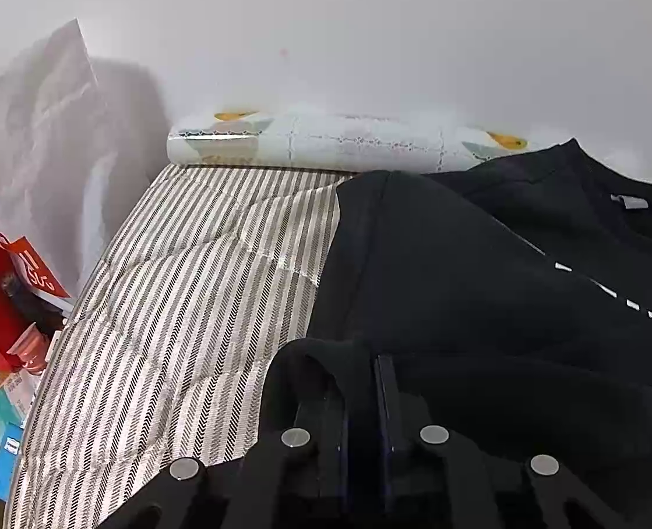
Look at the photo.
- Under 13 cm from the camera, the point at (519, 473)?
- yes
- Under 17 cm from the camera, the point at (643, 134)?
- no
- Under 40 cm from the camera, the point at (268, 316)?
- yes
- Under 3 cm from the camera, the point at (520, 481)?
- no
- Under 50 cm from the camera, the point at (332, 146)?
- yes
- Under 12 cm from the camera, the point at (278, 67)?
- no
